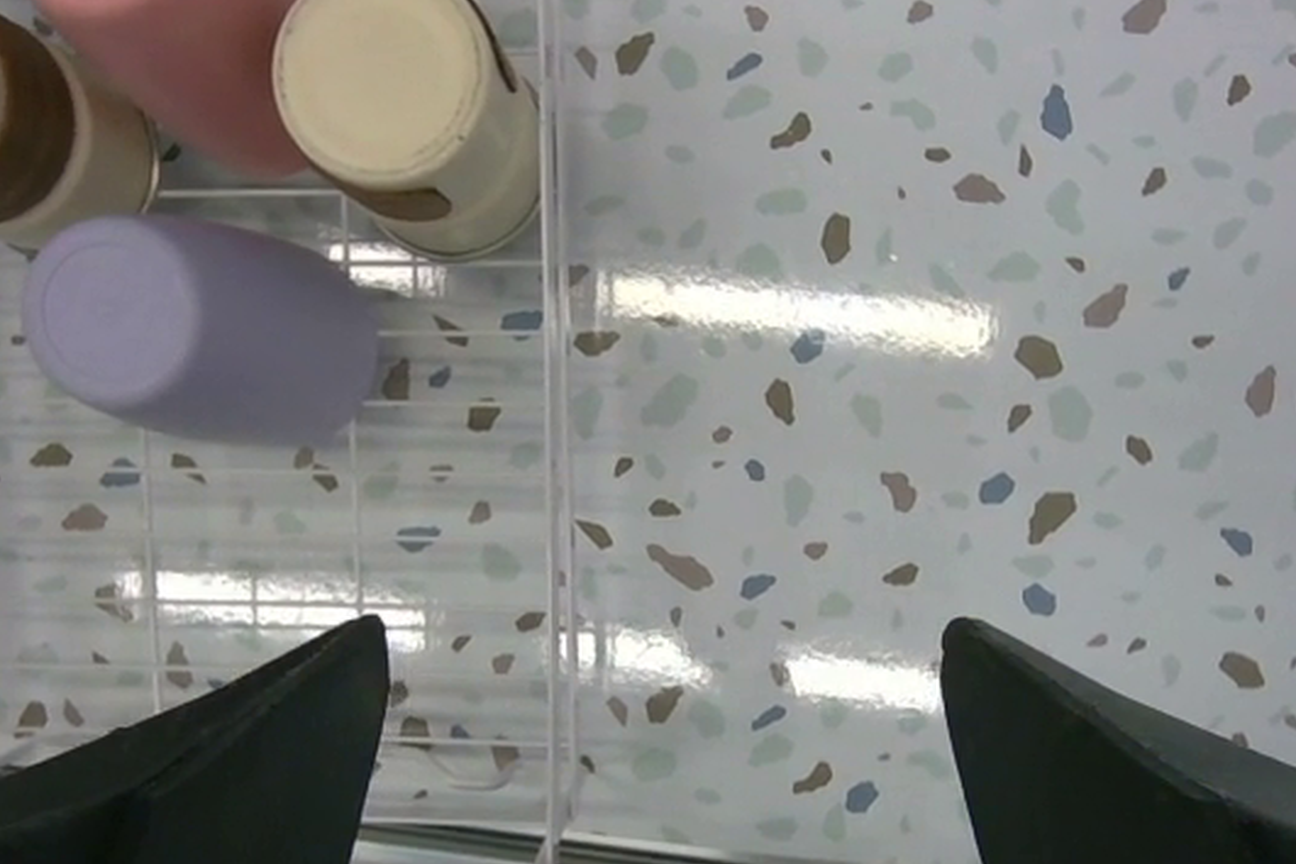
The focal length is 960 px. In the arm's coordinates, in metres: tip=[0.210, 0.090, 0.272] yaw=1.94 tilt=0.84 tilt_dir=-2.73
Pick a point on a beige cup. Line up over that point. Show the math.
Beige cup: at (403, 103)
Going straight down, the gripper lands at: (696, 548)
Error right in the picture ≈ -0.082 m
Error up in the picture ≈ 0.136 m
Picture right, in the arm's axes = (cos(yaw), sin(yaw)) = (cos(1.94), sin(1.94)) = (-0.361, 0.933)
Picture up, in the arm's axes = (-sin(yaw), cos(yaw)) = (-0.933, -0.361)
Move = error right × picture right + error up × picture up = -0.082 × (-0.361, 0.933) + 0.136 × (-0.933, -0.361) = (-0.097, -0.126) m
Goal = tip + move = (0.210, 0.090) + (-0.097, -0.126) = (0.113, -0.036) m
Distance to move = √((-0.097)² + (-0.126)²) = 0.159 m
Lined up already (within 0.02 m)? 0.159 ≥ 0.02, so no
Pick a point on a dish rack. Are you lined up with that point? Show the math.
Dish rack: at (106, 567)
Going straight down, the gripper lands at: (696, 548)
Error right in the picture ≈ -0.263 m
Error up in the picture ≈ -0.010 m
Picture right, in the arm's axes = (cos(yaw), sin(yaw)) = (cos(1.94), sin(1.94)) = (-0.361, 0.933)
Picture up, in the arm's axes = (-sin(yaw), cos(yaw)) = (-0.933, -0.361)
Move = error right × picture right + error up × picture up = -0.263 × (-0.361, 0.933) + (-0.010) × (-0.933, -0.361) = (0.104, -0.242) m
Goal = tip + move = (0.210, 0.090) + (0.104, -0.242) = (0.314, -0.152) m
Distance to move = √(0.104² + (-0.242)²) = 0.263 m
Lined up (within 0.02 m)? 0.263 ≥ 0.02, so no
